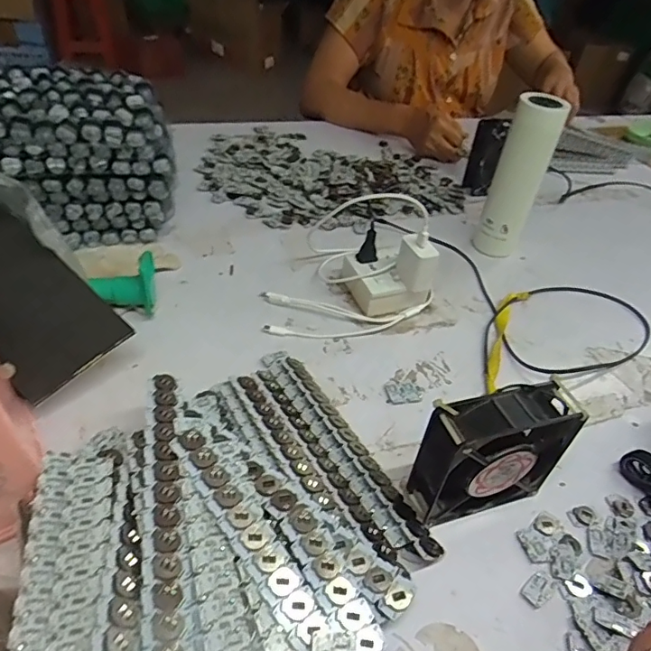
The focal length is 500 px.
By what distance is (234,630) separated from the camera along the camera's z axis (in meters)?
0.308

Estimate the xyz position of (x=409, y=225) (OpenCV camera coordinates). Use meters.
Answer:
(0.134, -0.158, 0.805)

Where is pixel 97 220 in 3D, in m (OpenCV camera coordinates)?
(-0.297, -0.135, 0.677)

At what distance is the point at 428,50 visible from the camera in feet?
3.817

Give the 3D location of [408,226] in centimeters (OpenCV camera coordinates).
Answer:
(13.2, -15.6, 80.3)

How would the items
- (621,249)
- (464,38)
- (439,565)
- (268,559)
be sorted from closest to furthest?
(268,559)
(439,565)
(621,249)
(464,38)

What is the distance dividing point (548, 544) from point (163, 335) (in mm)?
443

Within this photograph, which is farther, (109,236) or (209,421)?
(109,236)

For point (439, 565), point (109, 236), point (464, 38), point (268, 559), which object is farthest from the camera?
point (464, 38)

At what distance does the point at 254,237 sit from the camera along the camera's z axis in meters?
0.741

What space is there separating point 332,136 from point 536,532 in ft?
2.863

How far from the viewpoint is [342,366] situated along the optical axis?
0.558 meters

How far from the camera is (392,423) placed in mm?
501

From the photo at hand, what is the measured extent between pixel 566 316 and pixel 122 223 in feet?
1.995

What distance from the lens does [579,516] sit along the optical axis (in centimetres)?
43.2

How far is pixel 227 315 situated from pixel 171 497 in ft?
0.955

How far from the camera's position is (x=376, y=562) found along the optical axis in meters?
0.361

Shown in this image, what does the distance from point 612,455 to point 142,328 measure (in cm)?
52.4

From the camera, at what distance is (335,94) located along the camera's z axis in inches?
43.65

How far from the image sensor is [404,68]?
1.167m

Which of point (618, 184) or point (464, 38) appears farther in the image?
point (464, 38)

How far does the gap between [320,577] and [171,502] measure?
0.120m

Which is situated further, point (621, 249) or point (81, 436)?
point (621, 249)
